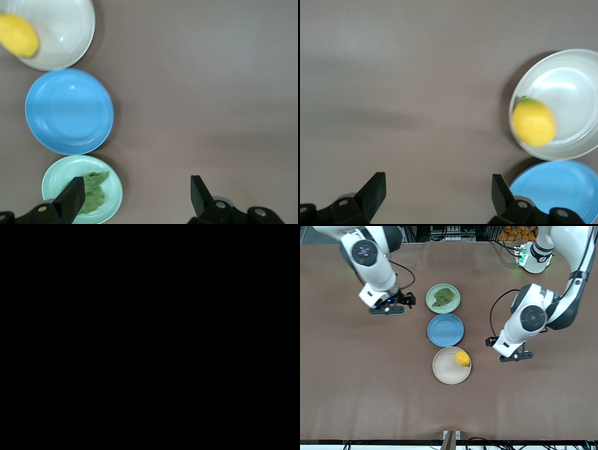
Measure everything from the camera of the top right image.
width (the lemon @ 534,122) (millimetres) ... 77
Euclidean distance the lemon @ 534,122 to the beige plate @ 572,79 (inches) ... 4.6
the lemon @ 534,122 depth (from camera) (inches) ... 11.0
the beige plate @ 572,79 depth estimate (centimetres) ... 31.3
